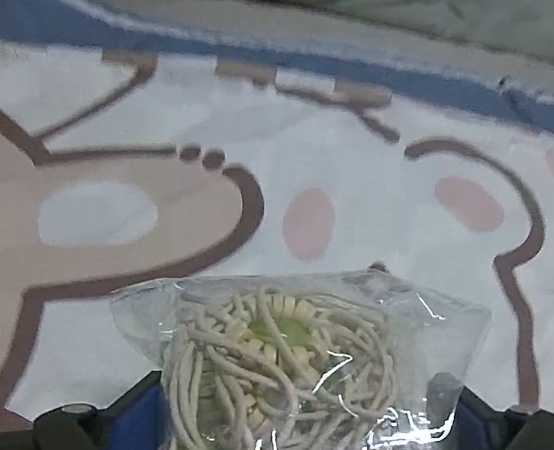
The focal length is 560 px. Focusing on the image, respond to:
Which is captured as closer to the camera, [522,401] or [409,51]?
[522,401]

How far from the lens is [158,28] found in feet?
1.356

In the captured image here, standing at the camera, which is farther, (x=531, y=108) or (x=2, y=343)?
(x=531, y=108)

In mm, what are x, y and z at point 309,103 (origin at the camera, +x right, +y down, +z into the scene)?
(20, -79, 357)

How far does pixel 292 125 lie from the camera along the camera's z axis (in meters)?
0.343

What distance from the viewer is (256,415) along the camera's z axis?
0.431ft

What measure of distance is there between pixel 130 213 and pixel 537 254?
23.9 centimetres

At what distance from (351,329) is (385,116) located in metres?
0.246

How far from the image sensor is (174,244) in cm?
28.3

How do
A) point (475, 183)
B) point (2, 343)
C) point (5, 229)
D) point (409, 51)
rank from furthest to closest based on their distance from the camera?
point (409, 51) > point (475, 183) > point (5, 229) > point (2, 343)

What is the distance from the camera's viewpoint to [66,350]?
0.237 metres

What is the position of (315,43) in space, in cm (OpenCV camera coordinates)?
(3.2, -15.6, 46.2)

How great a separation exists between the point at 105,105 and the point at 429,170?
0.688 ft

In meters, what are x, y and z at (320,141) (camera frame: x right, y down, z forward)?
(0.026, -0.051, 0.339)

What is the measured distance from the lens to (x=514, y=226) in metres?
0.326

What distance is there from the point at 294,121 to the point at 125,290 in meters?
0.152

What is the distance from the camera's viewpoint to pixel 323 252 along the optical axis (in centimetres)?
29.1

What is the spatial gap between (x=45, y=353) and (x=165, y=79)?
7.73 inches

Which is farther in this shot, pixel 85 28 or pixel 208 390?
pixel 85 28

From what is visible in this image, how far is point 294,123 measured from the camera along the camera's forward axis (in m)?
0.344

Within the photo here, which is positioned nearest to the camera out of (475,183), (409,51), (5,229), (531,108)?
(5,229)

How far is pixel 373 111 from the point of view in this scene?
0.365 meters

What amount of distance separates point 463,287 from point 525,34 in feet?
1.224
